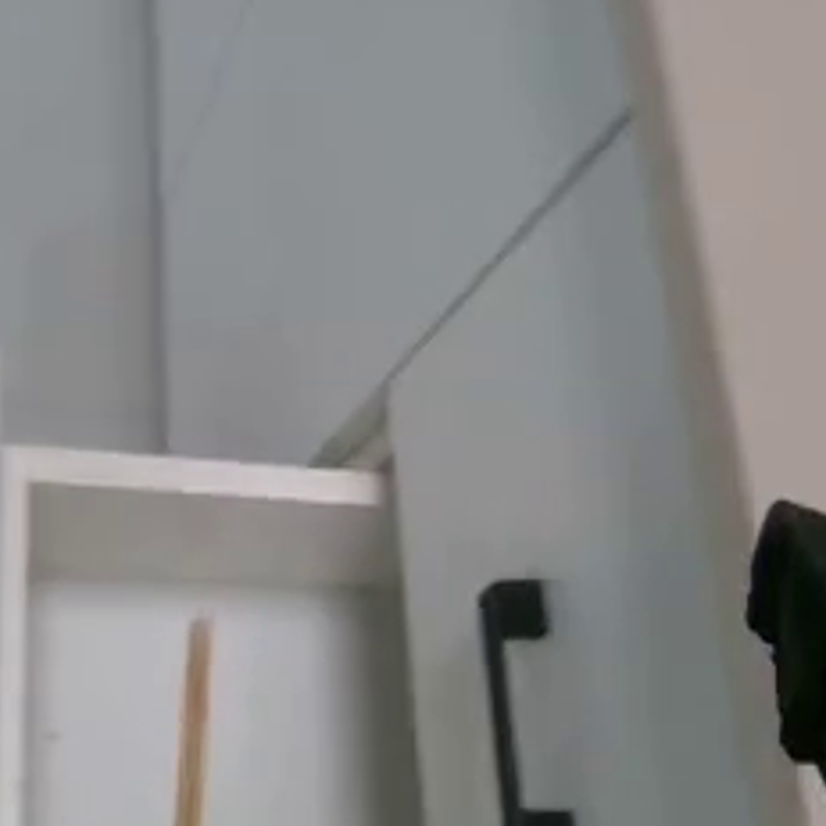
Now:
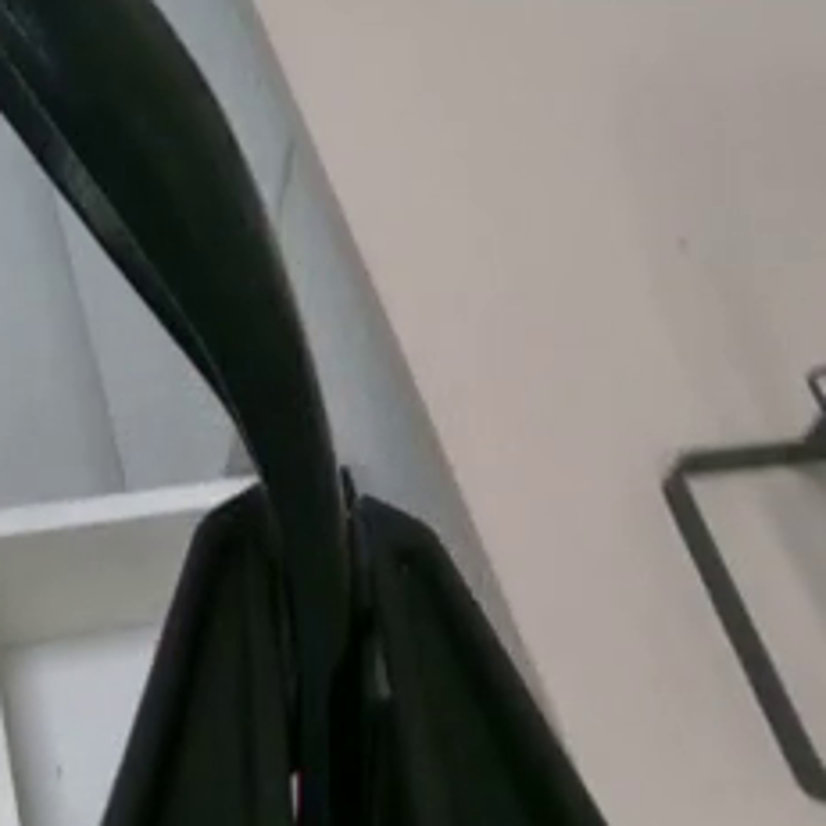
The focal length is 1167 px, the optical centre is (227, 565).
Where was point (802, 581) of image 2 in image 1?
out of view
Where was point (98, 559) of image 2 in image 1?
[165, 521]
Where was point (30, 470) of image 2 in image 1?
[56, 294]
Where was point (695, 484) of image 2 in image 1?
out of view
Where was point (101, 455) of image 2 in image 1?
[139, 298]
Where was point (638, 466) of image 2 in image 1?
out of view
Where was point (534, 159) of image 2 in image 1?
out of view
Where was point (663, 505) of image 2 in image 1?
out of view
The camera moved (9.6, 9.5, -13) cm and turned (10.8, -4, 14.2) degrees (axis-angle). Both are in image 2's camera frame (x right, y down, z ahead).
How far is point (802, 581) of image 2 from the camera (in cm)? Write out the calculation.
Match in image 1: out of view, so can't triangulate
Estimated depth ≈ 35.9 cm
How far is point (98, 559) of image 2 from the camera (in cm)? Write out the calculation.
Match in image 1: (165, 521)
Lens distortion: small
With the camera's turn undone = (165, 521) rotated by (-10.8, 4, -14.2) degrees = (264, 747)
Parallax in y = 747 − 559 = 188 px
Pixels from centre = 747 − 565 = 182 px
Depth = (focal length × move down − pixels from centre × move ahead) / parallax = (1167 × 9.5 − 182 × (-13)) / 188 = (11086.5 − (-2366)) / 188 = 13452.5 / 188 = 71.6 cm
